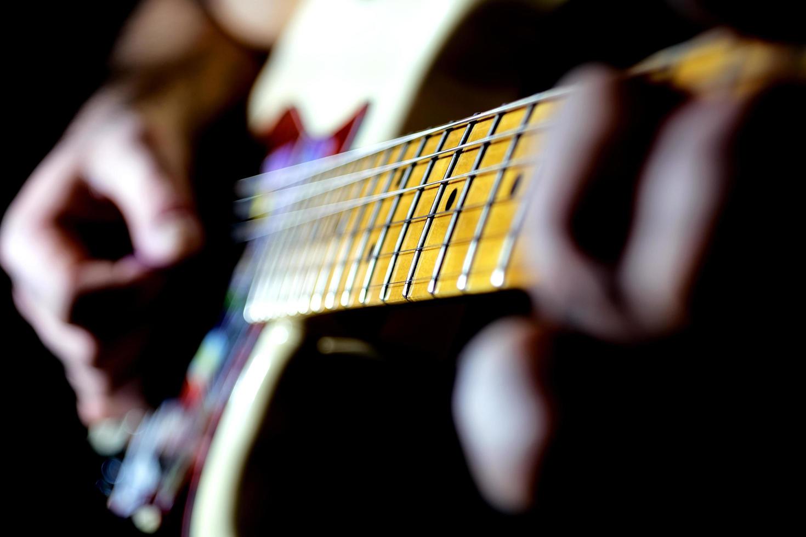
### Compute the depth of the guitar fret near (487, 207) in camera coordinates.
The camera is 6.7 inches from the guitar fret near (487, 207).

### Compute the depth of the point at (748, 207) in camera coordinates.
The camera is 4.5 inches from the point at (748, 207).

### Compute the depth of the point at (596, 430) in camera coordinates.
The camera is 5.4 inches from the point at (596, 430).

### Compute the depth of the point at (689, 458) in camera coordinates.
The camera is 5.6 inches from the point at (689, 458).

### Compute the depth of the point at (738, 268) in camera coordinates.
The camera is 4.6 inches from the point at (738, 268).

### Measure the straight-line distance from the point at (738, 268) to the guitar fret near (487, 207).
roughly 2.6 inches

